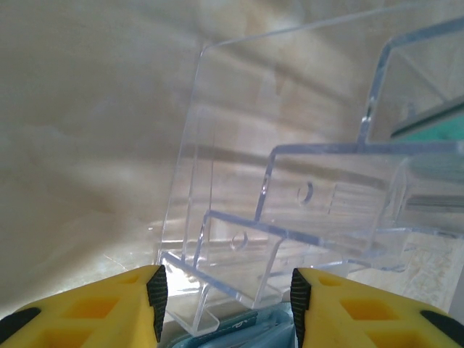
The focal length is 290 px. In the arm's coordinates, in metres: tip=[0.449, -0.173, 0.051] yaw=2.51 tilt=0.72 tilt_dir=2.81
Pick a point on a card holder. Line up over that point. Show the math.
Card holder: pixel (248, 320)
Spot straight below the gripper: (177, 242)
Gap right in the image ≈ 0.038 m
Gap up in the image ≈ -0.057 m
Image right, in the arm's axes = (cos(yaw), sin(yaw)) = (cos(2.51), sin(2.51)) = (-0.807, 0.590)
Image up, in the arm's axes = (-sin(yaw), cos(yaw)) = (-0.590, -0.807)
Move = gap right × image right + gap up × image up = 0.038 × (-0.807, 0.590) + (-0.057) × (-0.590, -0.807) = (0.003, 0.068) m
New position = tip + move = (0.449, -0.173) + (0.003, 0.068) = (0.452, -0.105) m
Distance to move = √(0.003² + 0.068²) = 0.068 m
Lined up before the move (within 0.02 m)? 0.068 ≥ 0.02, so no
